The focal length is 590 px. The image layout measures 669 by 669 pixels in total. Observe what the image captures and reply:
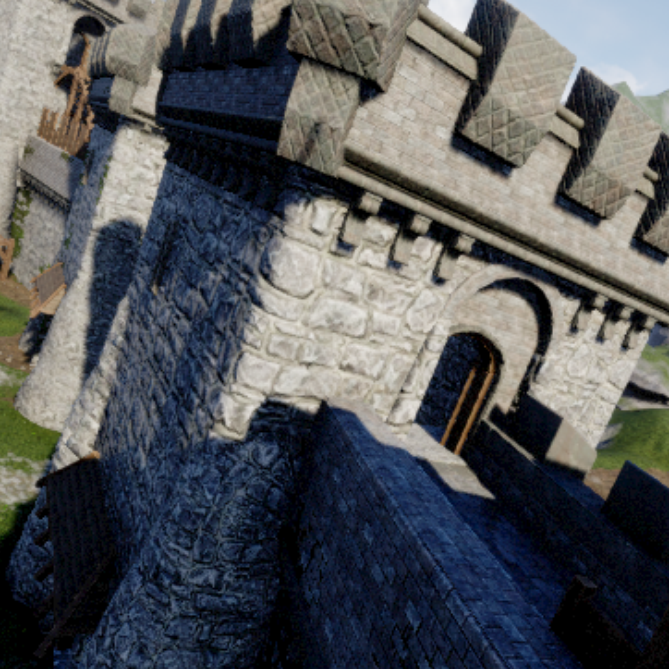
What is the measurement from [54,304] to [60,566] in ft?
59.1

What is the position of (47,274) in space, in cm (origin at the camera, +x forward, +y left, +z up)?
(3288, 1470, 303)

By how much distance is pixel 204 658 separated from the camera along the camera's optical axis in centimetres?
1025

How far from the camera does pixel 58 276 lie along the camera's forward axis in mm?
31327

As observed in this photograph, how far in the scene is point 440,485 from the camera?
1095 centimetres

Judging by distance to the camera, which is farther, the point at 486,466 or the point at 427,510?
the point at 486,466

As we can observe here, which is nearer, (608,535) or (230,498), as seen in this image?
(608,535)

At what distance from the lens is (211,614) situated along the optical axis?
399 inches

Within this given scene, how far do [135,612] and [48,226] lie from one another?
3912 cm

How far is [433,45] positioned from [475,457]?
7942 mm

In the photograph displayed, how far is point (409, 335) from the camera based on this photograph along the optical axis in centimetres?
1069

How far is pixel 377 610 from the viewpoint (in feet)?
22.2

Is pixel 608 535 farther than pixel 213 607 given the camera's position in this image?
No

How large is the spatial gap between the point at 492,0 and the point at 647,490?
25.7 feet

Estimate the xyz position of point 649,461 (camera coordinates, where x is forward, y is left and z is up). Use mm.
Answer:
(41906, -23898, -9585)

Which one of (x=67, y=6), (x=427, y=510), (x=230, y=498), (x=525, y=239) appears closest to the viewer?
(x=427, y=510)

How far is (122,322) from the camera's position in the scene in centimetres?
1734

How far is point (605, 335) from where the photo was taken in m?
12.7

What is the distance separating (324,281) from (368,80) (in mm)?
3057

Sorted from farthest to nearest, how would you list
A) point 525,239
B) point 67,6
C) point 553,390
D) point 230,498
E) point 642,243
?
point 67,6 > point 553,390 > point 642,243 > point 525,239 > point 230,498

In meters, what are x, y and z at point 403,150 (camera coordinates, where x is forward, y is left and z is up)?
(8.90, -1.08, 2.73)

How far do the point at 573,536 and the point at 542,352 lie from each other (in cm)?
433

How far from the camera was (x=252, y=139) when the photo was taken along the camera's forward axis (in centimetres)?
1016
